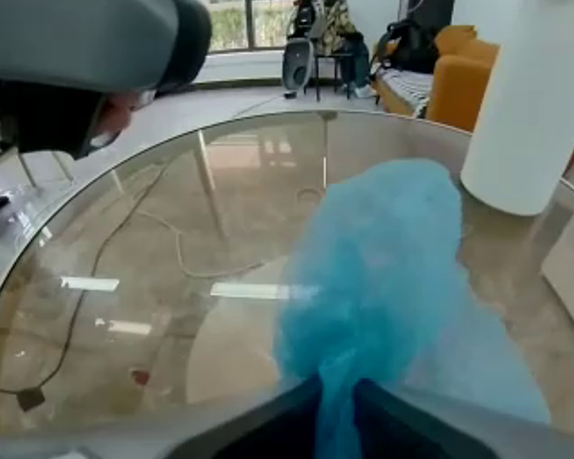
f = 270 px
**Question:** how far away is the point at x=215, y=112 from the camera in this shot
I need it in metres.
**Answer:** I'd say 2.516 metres.

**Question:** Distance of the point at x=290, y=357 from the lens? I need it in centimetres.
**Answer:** Depth: 10.5 centimetres.

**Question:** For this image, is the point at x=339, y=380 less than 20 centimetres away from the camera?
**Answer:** Yep

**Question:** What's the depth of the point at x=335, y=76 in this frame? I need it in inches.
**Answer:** I'd say 104.1 inches.

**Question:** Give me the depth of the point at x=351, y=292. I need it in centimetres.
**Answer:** It's 10.1 centimetres away.

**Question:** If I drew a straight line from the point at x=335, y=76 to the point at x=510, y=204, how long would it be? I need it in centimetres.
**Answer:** Roughly 294.4 centimetres in a straight line.

